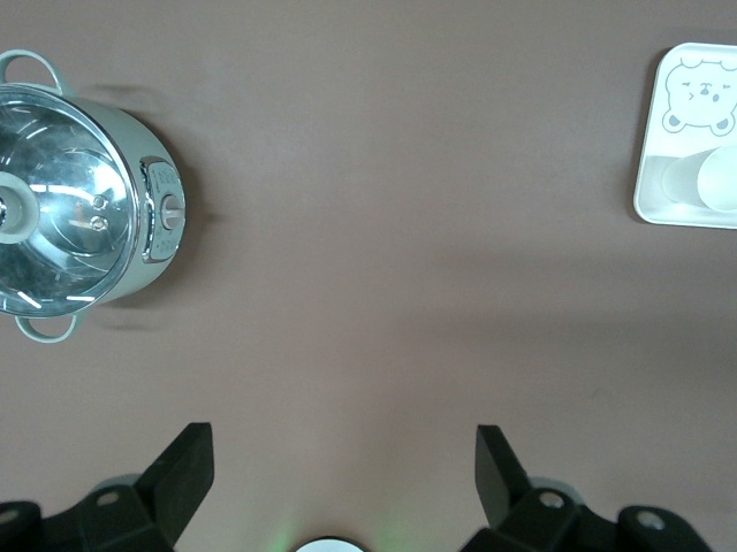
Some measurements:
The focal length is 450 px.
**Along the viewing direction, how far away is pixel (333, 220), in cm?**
59.8 cm

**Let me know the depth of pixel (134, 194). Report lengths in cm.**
46.6 cm

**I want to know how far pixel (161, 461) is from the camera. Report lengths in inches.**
4.8 in

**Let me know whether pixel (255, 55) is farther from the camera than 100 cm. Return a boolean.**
False

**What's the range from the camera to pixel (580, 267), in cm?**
60.7 cm

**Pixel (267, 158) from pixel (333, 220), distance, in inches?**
4.6 in

